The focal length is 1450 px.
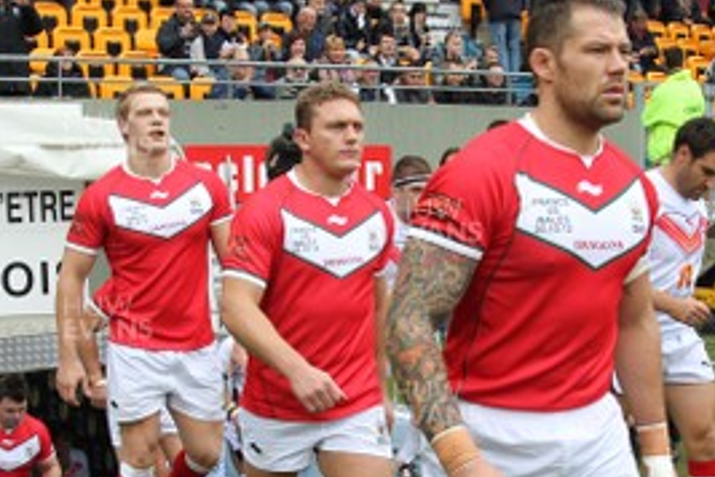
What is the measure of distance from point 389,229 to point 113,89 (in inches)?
339

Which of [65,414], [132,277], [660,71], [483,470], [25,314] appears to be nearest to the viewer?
[483,470]

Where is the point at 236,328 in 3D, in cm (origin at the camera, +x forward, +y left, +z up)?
(488, 40, -30)

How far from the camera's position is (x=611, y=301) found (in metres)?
3.75

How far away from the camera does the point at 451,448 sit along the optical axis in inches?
132

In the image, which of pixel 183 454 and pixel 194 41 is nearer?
pixel 183 454

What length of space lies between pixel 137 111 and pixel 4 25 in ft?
25.6

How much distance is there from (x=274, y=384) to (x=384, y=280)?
688 millimetres

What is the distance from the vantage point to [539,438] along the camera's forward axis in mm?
3651

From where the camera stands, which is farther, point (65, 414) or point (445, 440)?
point (65, 414)

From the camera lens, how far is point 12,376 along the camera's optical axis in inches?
345

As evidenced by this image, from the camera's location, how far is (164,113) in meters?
6.33

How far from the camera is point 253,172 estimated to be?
44.6 ft

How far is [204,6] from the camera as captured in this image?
1585 cm

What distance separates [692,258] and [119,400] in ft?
8.86

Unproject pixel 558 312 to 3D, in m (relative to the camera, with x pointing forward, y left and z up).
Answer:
(3.66, -0.51, -0.19)

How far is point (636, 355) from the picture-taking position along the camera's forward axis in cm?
396

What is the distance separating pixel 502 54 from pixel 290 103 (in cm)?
505

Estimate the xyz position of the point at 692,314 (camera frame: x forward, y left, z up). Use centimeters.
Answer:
(625, -146, -33)

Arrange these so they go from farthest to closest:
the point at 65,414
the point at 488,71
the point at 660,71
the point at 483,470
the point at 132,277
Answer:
the point at 660,71, the point at 488,71, the point at 65,414, the point at 132,277, the point at 483,470

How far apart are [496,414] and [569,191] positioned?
1.97 ft

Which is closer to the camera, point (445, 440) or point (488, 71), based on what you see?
point (445, 440)

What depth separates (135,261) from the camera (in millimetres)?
6308
